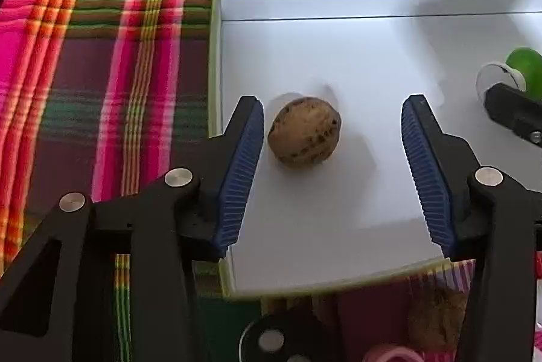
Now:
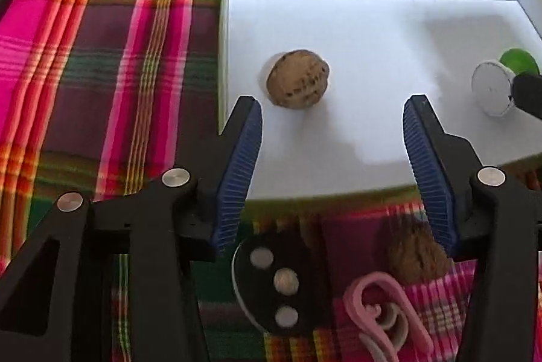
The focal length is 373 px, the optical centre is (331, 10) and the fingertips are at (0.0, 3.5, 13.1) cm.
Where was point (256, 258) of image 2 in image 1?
[265, 341]
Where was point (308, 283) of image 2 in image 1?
out of view
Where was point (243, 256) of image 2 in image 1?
[251, 340]
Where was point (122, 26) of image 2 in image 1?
[103, 63]
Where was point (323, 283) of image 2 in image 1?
out of view
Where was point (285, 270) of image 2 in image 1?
[297, 357]
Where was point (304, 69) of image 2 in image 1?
[312, 125]
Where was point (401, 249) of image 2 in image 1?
[424, 320]
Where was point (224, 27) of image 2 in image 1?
[215, 65]
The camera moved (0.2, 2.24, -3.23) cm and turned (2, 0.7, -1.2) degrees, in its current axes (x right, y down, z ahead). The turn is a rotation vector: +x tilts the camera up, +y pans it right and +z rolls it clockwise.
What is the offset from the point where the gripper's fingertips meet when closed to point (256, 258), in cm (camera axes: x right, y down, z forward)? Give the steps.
Same point in image 1: (265, 341)
Lens distortion: too large to triangulate
Depth by eye ~ 11.5 cm
Right of the camera ~ -2.8 cm
Down from the camera ~ 9.3 cm
Offset = (right, down, depth) - fingertips = (-2.8, 9.3, 11.5) - (0.0, 3.5, 13.1) = (-2.8, 5.8, -1.6) cm
Would closing now pinch that exact spot? no
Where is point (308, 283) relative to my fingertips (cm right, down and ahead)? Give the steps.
Same point in image 1: out of view, so can't triangulate
Depth by eye ~ 11.6 cm
Right of the camera ~ -0.9 cm
Down from the camera ~ 10.6 cm
Offset = (right, down, depth) - fingertips = (-0.9, 10.6, 11.6) - (0.0, 3.5, 13.1) = (-0.9, 7.1, -1.5) cm
Would closing now pinch that exact spot? no
